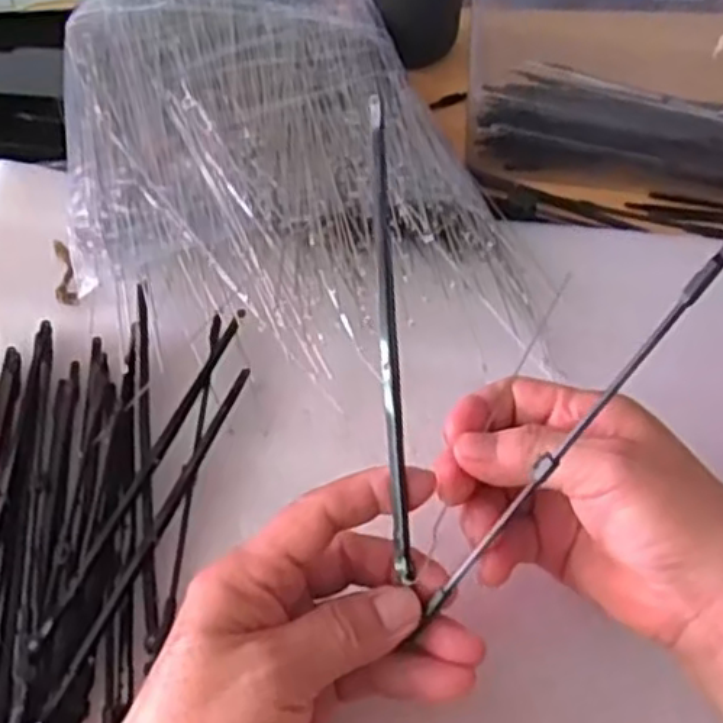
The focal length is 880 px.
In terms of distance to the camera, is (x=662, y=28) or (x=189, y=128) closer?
(x=189, y=128)

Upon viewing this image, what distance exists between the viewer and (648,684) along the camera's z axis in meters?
0.337

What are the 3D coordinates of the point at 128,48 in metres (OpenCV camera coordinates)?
(-0.136, -0.182, 0.513)

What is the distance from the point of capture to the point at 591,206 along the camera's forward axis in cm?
52.3

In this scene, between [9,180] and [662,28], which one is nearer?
[9,180]

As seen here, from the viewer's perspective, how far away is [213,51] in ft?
1.687

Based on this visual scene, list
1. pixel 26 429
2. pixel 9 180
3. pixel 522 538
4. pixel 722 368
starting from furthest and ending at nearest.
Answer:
pixel 9 180 → pixel 722 368 → pixel 26 429 → pixel 522 538

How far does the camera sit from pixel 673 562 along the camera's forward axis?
0.297 meters

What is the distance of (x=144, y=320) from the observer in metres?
0.427

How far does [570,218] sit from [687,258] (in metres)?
0.070

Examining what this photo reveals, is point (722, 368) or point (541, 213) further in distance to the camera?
point (541, 213)

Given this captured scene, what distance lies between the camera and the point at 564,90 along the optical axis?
0.553m

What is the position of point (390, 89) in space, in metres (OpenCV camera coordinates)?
(0.017, -0.162, 0.520)

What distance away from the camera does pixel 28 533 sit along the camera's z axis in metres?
0.364

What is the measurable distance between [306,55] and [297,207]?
132mm

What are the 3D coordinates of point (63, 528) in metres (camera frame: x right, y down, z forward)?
(-0.121, 0.068, 0.365)

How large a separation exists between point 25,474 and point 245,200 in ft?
0.556

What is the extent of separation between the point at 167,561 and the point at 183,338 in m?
0.111

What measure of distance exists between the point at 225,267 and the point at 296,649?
0.213 metres

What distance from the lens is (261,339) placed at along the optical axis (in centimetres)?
42.5

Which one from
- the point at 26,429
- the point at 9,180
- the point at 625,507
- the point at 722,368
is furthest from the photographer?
the point at 9,180

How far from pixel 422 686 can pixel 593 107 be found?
376 millimetres

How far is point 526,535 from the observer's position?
345 mm
